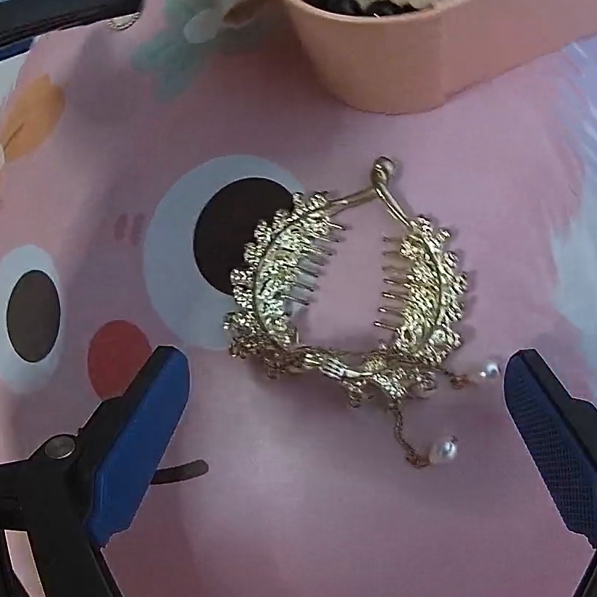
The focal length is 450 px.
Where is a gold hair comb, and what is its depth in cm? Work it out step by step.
Position in the image: (289, 249)
Endpoints: (257, 224), (457, 346)
Apparent span = sqrt((457 - 257)^2 + (346 - 224)^2) = 234 px
Real span ≈ 7.8 cm
Depth = focal length * real span / apparent span = 450 * 7.8 / 234 = 15.0 cm
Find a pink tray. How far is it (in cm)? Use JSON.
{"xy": [406, 63], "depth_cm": 12.6}
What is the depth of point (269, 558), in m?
0.124
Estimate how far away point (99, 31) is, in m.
0.198
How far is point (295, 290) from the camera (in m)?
0.140
